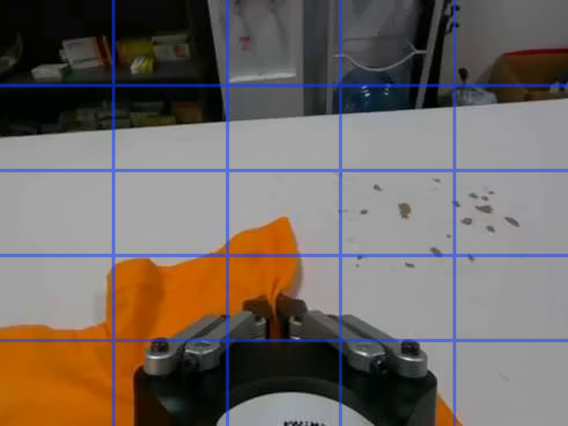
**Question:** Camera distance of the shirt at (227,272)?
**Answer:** Approximately 25.1 cm

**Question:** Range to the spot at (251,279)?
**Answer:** Approximately 24.8 cm

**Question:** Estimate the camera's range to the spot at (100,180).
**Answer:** Approximately 33.1 cm

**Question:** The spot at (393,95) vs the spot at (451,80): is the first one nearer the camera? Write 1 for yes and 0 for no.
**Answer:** 1

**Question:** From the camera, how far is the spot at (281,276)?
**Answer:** Approximately 24.9 cm

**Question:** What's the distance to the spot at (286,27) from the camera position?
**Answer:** Approximately 124.4 cm

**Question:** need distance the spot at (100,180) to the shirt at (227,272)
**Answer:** Approximately 16.7 cm

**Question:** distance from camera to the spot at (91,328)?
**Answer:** Approximately 21.5 cm

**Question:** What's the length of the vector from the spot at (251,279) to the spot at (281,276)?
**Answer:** Approximately 2.0 cm

